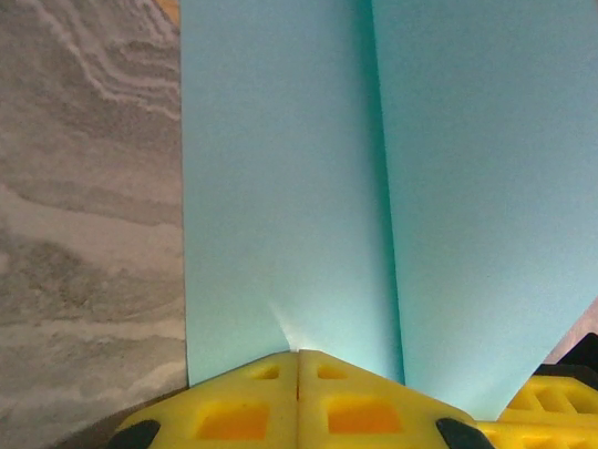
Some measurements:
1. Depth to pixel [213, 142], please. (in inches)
2.5 in
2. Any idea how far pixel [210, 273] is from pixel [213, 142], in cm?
2.1 cm
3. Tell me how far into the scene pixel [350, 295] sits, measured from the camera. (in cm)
9.6 cm
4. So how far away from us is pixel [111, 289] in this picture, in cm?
6.0 cm
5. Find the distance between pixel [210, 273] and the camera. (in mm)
70 mm
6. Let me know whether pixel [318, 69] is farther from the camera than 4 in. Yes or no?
no
